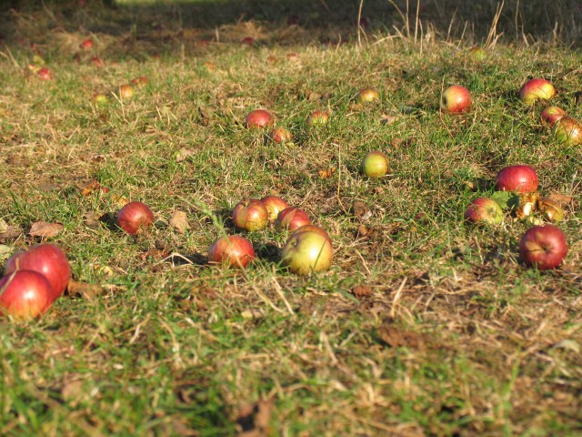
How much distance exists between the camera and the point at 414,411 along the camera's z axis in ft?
6.24

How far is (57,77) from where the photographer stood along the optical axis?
21.1 feet

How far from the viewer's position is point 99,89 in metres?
5.94

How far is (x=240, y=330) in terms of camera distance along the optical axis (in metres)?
2.38

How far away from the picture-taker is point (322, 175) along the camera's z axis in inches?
153

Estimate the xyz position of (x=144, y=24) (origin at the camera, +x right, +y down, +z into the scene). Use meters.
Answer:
(-2.24, -2.96, 9.16)

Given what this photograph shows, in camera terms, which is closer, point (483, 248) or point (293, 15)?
point (483, 248)

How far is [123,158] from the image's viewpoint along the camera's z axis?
4.42 m

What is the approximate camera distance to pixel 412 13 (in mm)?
8086

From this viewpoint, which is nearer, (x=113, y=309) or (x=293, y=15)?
(x=113, y=309)

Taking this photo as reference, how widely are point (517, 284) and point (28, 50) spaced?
728cm

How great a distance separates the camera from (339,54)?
582cm

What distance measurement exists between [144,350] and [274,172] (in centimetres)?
199

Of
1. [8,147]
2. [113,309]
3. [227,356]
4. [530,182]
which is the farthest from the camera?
[8,147]

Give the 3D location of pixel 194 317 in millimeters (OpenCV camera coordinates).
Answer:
(-399, 407, 2473)

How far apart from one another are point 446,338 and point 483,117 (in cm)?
244

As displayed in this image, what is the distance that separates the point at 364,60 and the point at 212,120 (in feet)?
5.12

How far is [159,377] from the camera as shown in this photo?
208cm

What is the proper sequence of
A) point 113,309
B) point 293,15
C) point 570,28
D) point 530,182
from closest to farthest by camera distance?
point 113,309 < point 530,182 < point 570,28 < point 293,15

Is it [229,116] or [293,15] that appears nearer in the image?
[229,116]

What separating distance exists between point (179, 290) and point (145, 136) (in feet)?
7.92

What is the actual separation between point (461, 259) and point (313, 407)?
1.31 metres

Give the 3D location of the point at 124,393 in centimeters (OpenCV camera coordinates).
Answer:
(-56, 59, 201)
